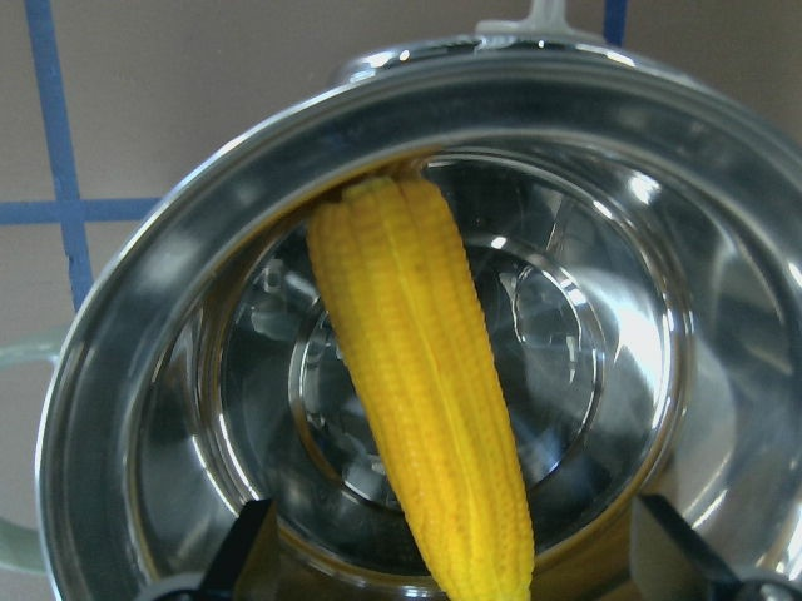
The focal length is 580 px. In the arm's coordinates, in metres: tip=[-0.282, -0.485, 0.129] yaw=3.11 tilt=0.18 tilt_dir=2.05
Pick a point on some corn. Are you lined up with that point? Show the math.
Corn: pixel (391, 269)
Where the gripper would land: (431, 445)
Offset right in the image: about -0.013 m
Offset up in the image: about 0.061 m
Image right, in the arm's axes = (cos(yaw), sin(yaw)) = (cos(3.11), sin(3.11)) = (-1.000, 0.032)
Image up, in the arm's axes = (-sin(yaw), cos(yaw)) = (-0.032, -1.000)
Move = offset right * image right + offset up * image up = -0.013 * (-1.000, 0.032) + 0.061 * (-0.032, -1.000) = (0.011, -0.061) m
Goal = tip + move = (-0.282, -0.485) + (0.011, -0.061) = (-0.271, -0.546) m
Length of the move = sqrt(0.011^2 + (-0.061)^2) = 0.062 m
Lined up (within 0.02 m)? 0.062 >= 0.02, so no
